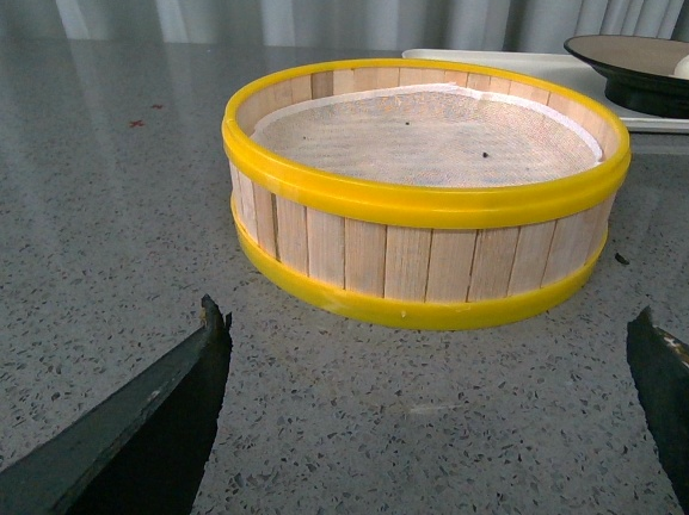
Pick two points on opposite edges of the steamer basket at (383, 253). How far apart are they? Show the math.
True span ≈ 17.7 cm
Edge pixels: (233, 181), (610, 207)
Span in pixels = √((610 − 233)² + (207 − 181)²) = 378 px
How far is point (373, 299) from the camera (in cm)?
20.5
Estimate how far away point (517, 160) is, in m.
0.304
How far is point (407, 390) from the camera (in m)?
0.182
